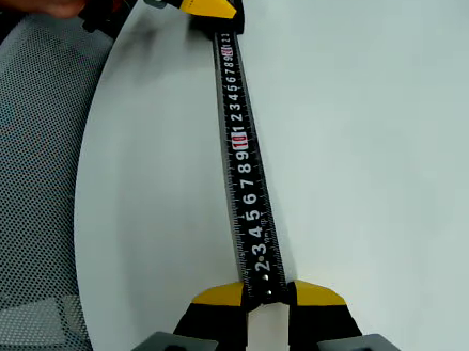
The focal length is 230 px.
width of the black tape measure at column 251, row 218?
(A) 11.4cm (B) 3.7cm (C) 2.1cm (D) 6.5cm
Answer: (C)
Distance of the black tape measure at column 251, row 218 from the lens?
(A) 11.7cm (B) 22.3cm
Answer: (A)
